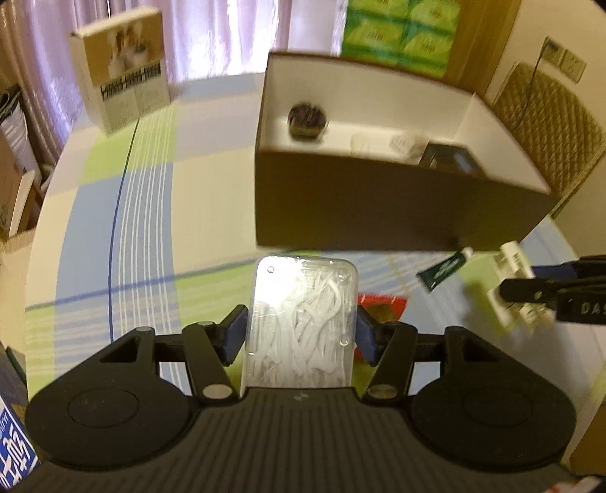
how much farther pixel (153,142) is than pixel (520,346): 12.7 centimeters
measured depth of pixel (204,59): 110.5 centimeters
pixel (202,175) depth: 33.2 centimeters
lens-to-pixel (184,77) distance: 115.3 centimeters
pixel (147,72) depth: 34.6 centimeters
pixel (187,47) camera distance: 102.0 centimeters
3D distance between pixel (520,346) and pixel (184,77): 157.1 centimeters
